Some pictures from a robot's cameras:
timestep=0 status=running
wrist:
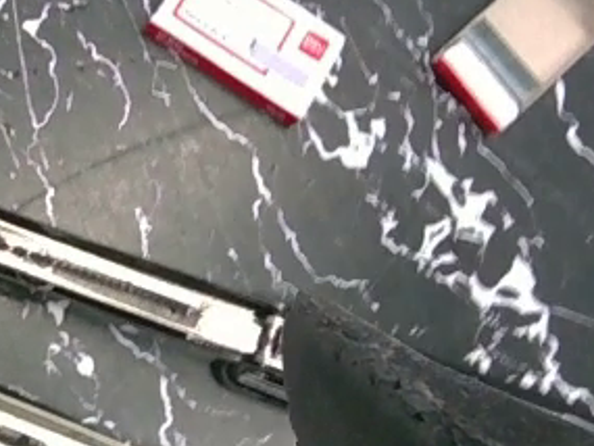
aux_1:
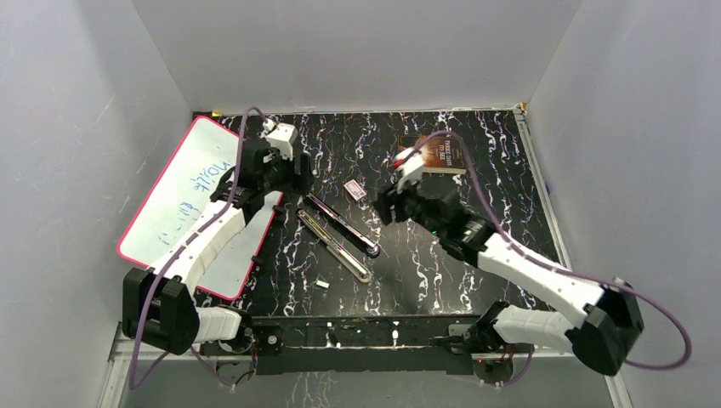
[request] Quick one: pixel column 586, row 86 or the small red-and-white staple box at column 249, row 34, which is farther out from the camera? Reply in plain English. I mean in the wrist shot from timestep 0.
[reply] Seen from the camera, of the small red-and-white staple box at column 249, row 34 and pixel column 586, row 86 the further one is pixel column 586, row 86.
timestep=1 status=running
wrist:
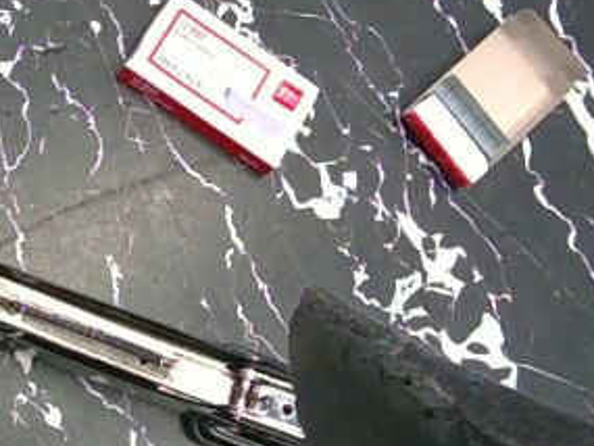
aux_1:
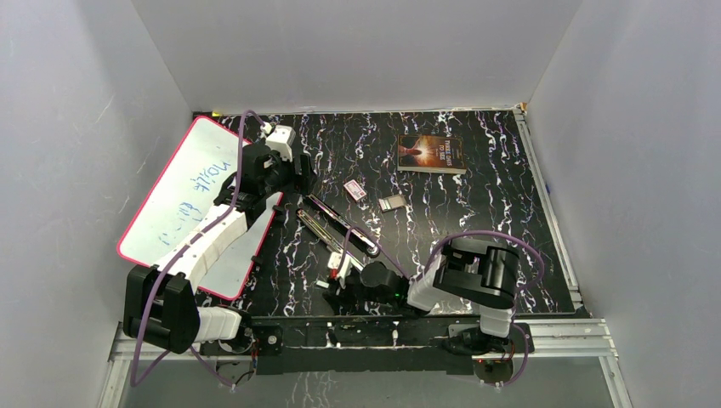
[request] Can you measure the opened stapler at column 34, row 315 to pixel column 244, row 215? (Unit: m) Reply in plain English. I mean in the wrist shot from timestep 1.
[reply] Straight-line distance, the opened stapler at column 34, row 315 to pixel column 244, row 215: 0.098 m.
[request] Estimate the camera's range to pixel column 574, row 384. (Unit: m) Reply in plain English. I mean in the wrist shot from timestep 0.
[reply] Pixel column 574, row 384 sits 0.389 m from the camera.
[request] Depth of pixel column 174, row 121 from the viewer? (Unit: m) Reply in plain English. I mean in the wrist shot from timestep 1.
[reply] Measured from the camera, pixel column 174, row 121 is 0.341 m away.
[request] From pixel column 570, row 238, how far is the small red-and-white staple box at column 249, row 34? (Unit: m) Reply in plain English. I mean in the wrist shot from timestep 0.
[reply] Going straight from pixel column 570, row 238 to the small red-and-white staple box at column 249, row 34 covers 0.155 m.
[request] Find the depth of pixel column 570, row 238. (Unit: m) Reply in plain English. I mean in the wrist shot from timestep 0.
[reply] Measured from the camera, pixel column 570, row 238 is 0.397 m away.
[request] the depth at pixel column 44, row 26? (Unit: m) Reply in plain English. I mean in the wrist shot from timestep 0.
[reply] The photo places pixel column 44, row 26 at a depth of 0.325 m.
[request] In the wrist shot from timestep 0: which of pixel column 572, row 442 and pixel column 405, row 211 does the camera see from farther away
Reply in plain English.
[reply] Between pixel column 572, row 442 and pixel column 405, row 211, the one lying at greater depth is pixel column 405, row 211.
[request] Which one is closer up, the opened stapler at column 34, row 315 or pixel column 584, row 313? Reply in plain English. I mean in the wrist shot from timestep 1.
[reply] Weighing the opened stapler at column 34, row 315 against pixel column 584, row 313 for camera distance, the nearer is the opened stapler at column 34, row 315.
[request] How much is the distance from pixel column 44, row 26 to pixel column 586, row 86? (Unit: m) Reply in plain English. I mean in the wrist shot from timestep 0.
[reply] The distance separating pixel column 44, row 26 and pixel column 586, row 86 is roughly 0.226 m.
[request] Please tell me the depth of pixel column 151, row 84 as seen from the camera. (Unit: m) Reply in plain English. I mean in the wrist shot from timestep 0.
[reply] The camera depth at pixel column 151, row 84 is 0.338 m.
